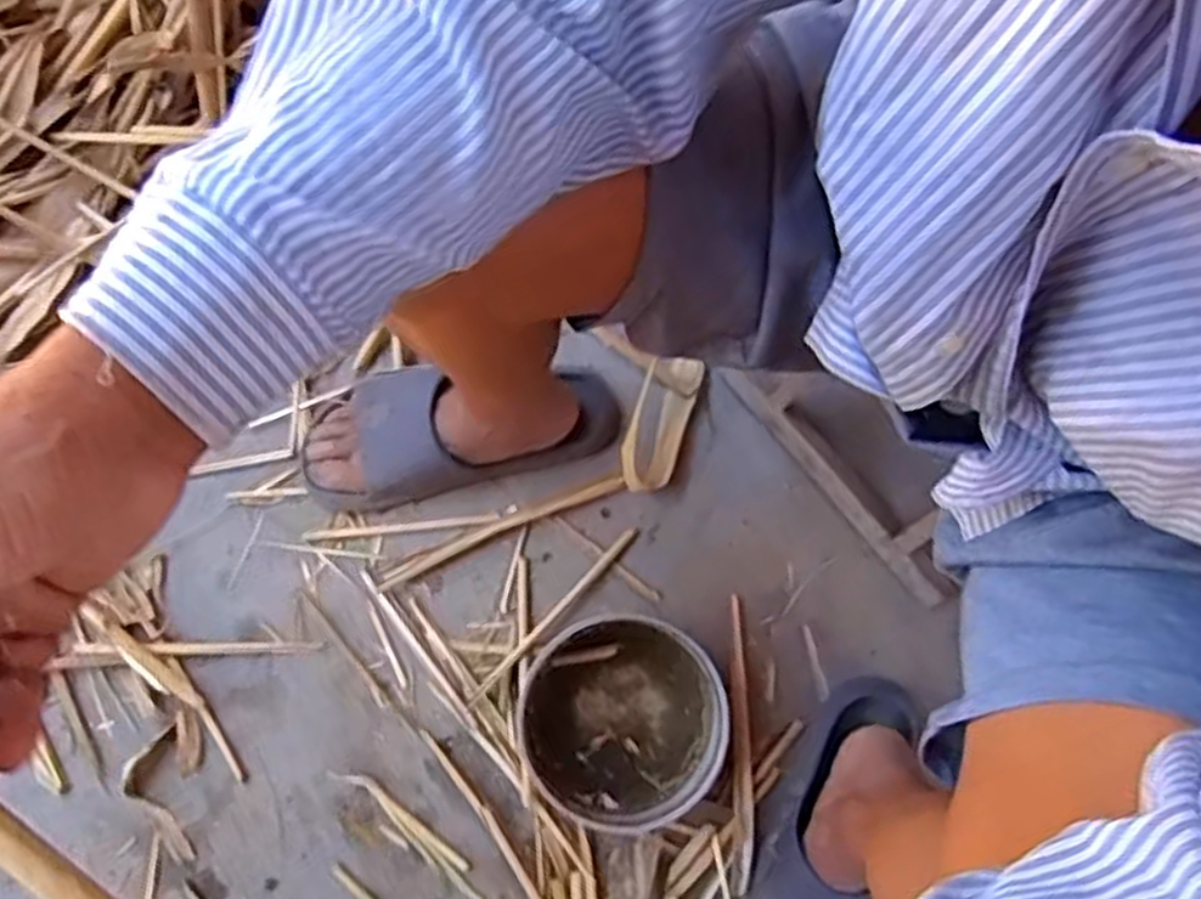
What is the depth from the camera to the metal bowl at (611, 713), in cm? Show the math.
Edges: (623, 614), (623, 836)
True size across the line of sight ~ 18.1 cm
Apparent size = 836 - 614 = 222 px
Focal length ~ 940 px
Distance from the camera = focal length * true size / apparent size = 940 * 18.1 / 222 = 76.6 cm
